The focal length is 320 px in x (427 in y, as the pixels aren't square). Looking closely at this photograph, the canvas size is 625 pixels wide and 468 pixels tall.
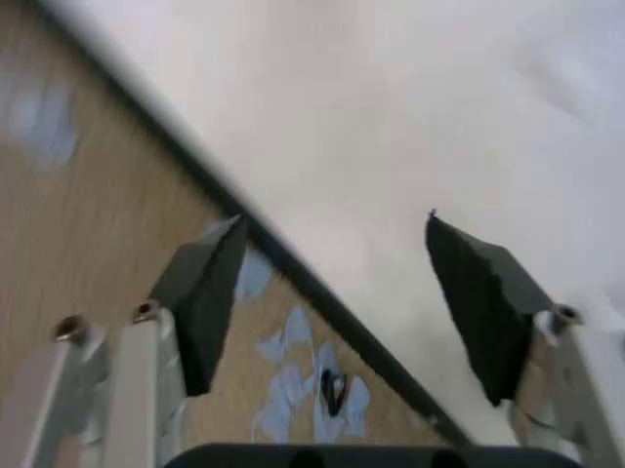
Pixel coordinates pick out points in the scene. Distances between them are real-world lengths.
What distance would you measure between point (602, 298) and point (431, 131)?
208 millimetres

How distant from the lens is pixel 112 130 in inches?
15.09

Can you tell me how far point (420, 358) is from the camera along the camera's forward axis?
1.572ft

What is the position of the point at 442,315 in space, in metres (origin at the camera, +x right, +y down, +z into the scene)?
(0.169, 0.076, 0.405)

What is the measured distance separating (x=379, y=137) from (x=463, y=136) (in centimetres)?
7.1

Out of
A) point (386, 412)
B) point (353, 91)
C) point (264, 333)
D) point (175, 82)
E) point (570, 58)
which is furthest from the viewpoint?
point (386, 412)

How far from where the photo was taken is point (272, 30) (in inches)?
10.82

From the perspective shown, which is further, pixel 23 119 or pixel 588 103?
pixel 23 119

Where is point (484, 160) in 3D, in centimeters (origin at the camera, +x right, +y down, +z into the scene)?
(14.8, -4.8, 26.9)

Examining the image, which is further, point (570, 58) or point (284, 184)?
point (284, 184)

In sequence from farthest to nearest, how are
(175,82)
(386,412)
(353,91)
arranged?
(386,412), (175,82), (353,91)

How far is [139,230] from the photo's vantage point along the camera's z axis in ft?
1.232

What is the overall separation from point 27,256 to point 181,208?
0.156 meters

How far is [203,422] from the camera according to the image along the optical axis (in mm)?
373

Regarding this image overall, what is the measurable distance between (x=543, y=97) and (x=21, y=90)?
0.491 meters

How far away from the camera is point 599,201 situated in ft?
0.830

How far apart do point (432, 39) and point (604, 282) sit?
236 millimetres

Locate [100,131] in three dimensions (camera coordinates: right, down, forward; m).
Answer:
(-0.249, -0.093, 0.374)

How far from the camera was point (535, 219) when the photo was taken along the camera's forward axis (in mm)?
283

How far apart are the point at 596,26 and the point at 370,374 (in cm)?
43.8

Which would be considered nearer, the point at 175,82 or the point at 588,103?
the point at 588,103

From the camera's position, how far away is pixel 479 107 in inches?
9.72

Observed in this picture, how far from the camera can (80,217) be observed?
344 millimetres
